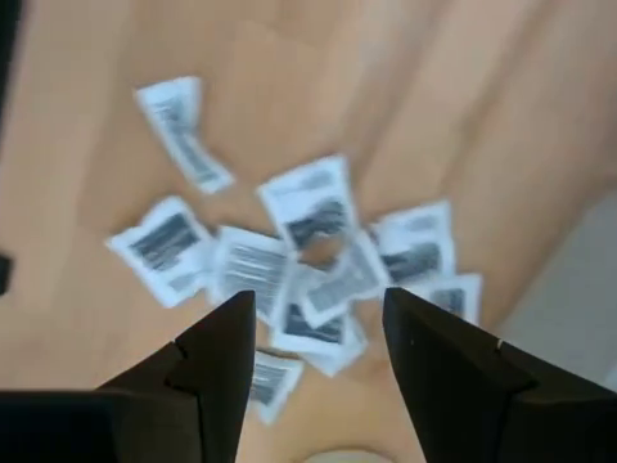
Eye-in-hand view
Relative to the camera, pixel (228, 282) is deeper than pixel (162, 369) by 174 millimeters.
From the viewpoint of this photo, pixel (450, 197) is 247 millimeters away.
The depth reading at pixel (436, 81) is 223 millimeters.
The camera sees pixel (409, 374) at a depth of 91 millimeters.
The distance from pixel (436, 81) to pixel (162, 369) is 210 millimeters.
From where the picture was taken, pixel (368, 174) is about 234 millimeters away.
